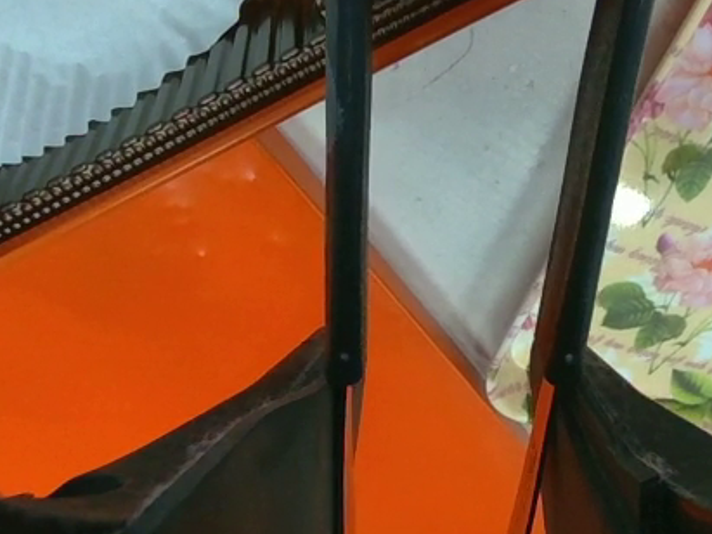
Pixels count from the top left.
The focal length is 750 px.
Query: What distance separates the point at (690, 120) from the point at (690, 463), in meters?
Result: 0.145 m
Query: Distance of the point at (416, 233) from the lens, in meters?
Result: 0.220 m
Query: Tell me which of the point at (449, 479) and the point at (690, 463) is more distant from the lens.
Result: The point at (449, 479)
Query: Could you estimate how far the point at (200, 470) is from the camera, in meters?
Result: 0.079 m
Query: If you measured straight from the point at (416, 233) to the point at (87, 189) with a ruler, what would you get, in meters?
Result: 0.099 m
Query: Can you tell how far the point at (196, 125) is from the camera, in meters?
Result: 0.141 m
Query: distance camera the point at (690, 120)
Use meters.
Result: 0.193 m
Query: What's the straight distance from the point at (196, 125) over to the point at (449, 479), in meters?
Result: 0.195 m
